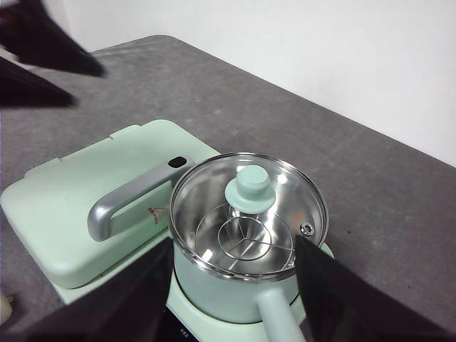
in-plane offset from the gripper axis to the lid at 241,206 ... right 1 cm and down 7 cm
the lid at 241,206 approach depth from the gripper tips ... 16 cm
